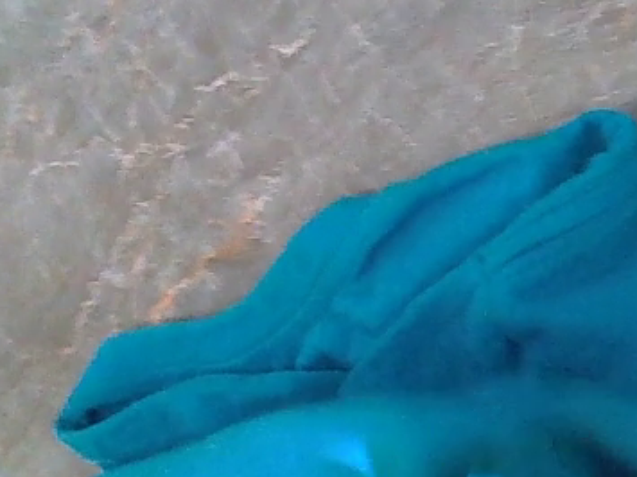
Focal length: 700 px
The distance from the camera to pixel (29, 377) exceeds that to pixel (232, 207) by 11 cm.
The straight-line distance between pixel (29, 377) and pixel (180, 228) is 14 cm.
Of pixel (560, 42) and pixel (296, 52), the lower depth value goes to pixel (560, 42).
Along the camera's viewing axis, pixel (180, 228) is 24 cm out.
